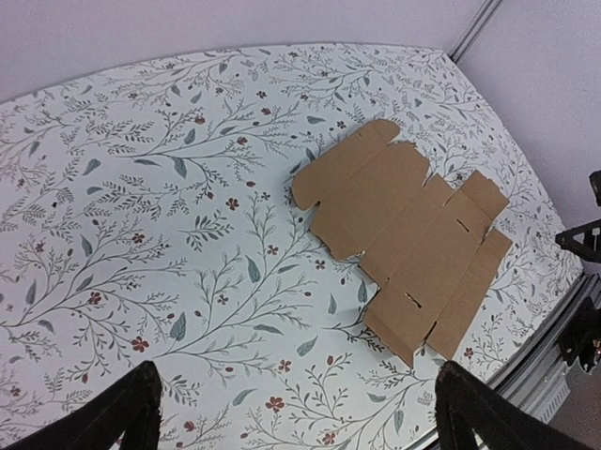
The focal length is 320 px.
Input: Quick one: the surface at x=299, y=435 nearer the lens than the surface at x=176, y=163?
Options: Yes | No
Output: Yes
Input: Which is closer: the surface at x=161, y=127, the surface at x=440, y=96?
Options: the surface at x=161, y=127 | the surface at x=440, y=96
Output: the surface at x=161, y=127
Input: If I'm looking through this camera, how far away is the surface at x=325, y=204?
Options: 0.43 meters | 0.30 meters
Output: 0.43 meters
Input: What's the distance to the surface at x=538, y=294 from the camera position?
Options: 0.96 meters | 0.48 meters | 1.92 meters
Output: 0.48 meters
Input: Work out how far the surface at x=392, y=74 is from the camera's viewpoint.
Options: 4.63 meters | 0.63 meters | 1.22 meters | 2.38 meters
Output: 0.63 meters
Input: Straight-line distance, the surface at x=325, y=204 to the surface at x=161, y=127?
Options: 0.39 meters | 0.26 meters
Output: 0.26 meters
